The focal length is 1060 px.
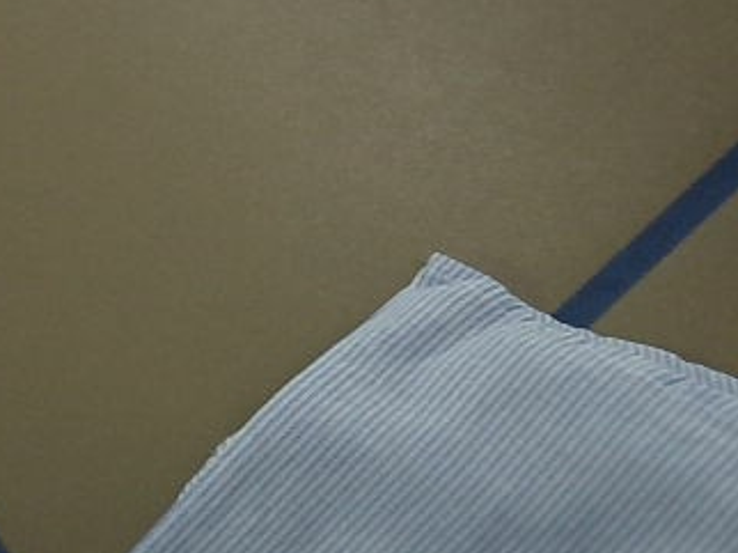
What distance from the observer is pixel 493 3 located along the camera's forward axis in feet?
1.098

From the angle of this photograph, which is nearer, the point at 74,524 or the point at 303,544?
the point at 303,544

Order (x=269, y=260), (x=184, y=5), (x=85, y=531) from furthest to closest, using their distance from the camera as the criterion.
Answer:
(x=184, y=5) > (x=269, y=260) > (x=85, y=531)

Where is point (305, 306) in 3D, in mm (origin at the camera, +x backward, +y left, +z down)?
(-310, 19, 9)

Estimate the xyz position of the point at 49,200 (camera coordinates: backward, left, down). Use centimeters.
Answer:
(-34.5, 10.4, -2.5)

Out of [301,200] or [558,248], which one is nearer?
[558,248]

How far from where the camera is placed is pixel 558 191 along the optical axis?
307mm

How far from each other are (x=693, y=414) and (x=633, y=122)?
0.289 ft

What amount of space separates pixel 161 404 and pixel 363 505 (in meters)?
0.071

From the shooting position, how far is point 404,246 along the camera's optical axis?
1.020 ft

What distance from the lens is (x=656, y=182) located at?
0.987 feet

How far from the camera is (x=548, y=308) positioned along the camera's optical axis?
296 millimetres

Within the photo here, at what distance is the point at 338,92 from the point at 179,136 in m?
0.053

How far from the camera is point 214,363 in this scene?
309 mm

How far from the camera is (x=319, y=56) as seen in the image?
0.342m

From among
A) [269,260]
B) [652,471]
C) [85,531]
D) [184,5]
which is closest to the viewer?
[652,471]

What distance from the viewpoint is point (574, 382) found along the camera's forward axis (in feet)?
0.916

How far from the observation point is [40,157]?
35.3cm

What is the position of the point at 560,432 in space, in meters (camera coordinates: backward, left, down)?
(-0.275, -0.050, 0.041)

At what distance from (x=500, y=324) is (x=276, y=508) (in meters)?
0.079

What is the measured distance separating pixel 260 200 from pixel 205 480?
91 millimetres

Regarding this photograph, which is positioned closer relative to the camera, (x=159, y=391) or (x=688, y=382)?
(x=688, y=382)
